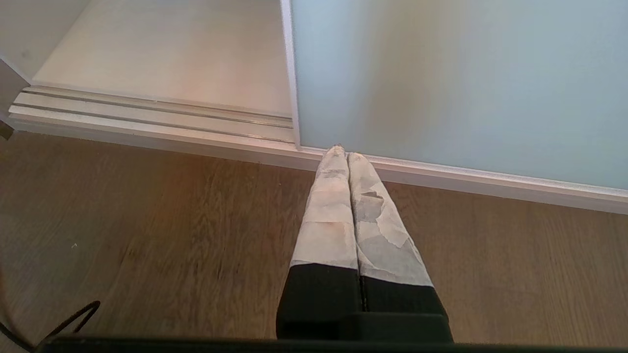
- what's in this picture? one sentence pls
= A black gripper with white tape on its fingertips points down at a wood floor in front of a cabinet or closet with a pale sliding door.
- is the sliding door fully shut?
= No, it's partly open, with a gap on the left side.
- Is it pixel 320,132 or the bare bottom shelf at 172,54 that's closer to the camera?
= pixel 320,132
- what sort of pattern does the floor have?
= It has a brown wood grain pattern.
